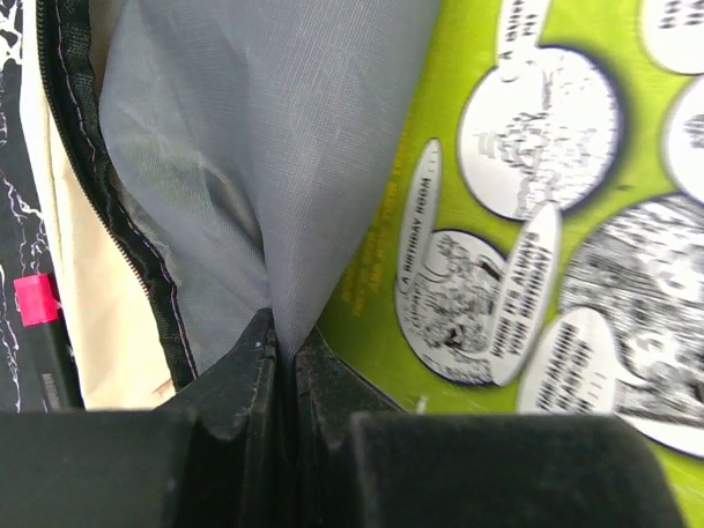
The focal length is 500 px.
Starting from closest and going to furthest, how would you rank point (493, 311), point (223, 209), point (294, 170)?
point (294, 170) → point (493, 311) → point (223, 209)

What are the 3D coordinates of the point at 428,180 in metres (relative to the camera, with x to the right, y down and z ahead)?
(0.021, -0.024, 0.147)

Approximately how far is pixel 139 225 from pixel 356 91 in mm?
113

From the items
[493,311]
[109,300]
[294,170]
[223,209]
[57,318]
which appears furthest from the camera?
[57,318]

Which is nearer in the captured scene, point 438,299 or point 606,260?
point 606,260

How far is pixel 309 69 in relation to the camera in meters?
0.126

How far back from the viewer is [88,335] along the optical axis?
240mm

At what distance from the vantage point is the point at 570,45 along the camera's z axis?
12.5 cm

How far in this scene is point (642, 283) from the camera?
0.422 feet

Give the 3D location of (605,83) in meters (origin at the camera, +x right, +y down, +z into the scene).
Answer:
(0.058, -0.042, 0.123)

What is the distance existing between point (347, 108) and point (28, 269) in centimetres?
30.8

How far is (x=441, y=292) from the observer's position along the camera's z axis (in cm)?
15.1

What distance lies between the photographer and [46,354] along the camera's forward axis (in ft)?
1.035

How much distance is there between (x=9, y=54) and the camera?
1.045ft

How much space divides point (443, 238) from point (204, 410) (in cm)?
9.3

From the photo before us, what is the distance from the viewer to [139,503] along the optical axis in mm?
29

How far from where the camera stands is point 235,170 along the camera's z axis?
16.6 centimetres

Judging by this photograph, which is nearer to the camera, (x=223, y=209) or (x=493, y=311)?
(x=493, y=311)

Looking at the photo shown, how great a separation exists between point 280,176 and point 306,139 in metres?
0.011

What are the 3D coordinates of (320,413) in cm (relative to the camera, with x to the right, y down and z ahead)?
(-0.5, 2.3, 7.7)

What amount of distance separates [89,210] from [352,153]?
157 mm

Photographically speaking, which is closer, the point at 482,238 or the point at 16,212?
the point at 482,238
